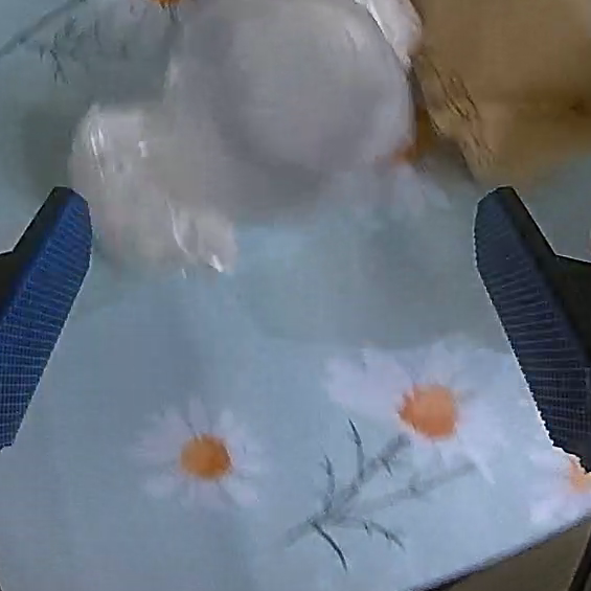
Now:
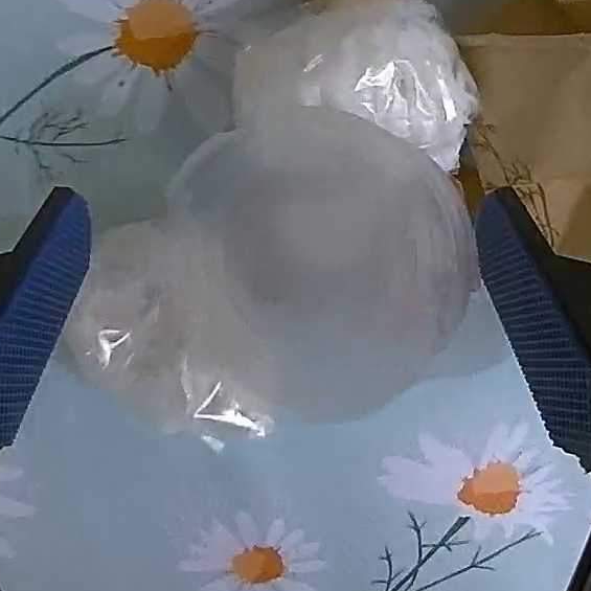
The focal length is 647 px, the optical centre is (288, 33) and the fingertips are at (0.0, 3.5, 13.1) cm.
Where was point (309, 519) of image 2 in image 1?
[256, 414]
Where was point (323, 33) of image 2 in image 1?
out of view
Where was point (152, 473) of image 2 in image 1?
[108, 348]
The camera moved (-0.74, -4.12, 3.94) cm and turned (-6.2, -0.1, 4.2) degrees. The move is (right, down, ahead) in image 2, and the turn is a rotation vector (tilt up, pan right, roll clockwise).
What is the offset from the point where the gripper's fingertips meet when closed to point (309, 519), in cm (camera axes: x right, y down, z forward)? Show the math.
In image 1: (256, 414)
Lens distortion: too large to triangulate
Estimated depth: about 14.8 cm
Right of the camera: about 0.6 cm
Down from the camera: about 14.0 cm
From the fingertips = (right, down, depth) - fingertips = (0.6, 14.0, 14.8) - (0.0, 3.5, 13.1) = (0.6, 10.5, 1.7) cm
Would closing now pinch that exact spot? no
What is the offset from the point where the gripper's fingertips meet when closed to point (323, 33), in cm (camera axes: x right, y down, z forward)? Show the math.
In image 1: out of view, so can't triangulate
Estimated depth: about 14.2 cm
Right of the camera = (x - centre x) * depth / focal length = (323 - 288) * 14.2 / 647 = 0.8 cm
Down from the camera = (y - centre y) * depth / focal length = (33 - 33) * 14.2 / 647 = 0.0 cm
From the fingertips = (right, down, depth) - fingertips = (0.8, 0.0, 14.2) - (0.0, 3.5, 13.1) = (0.8, -3.5, 1.1) cm
Would closing now pinch that exact spot? no
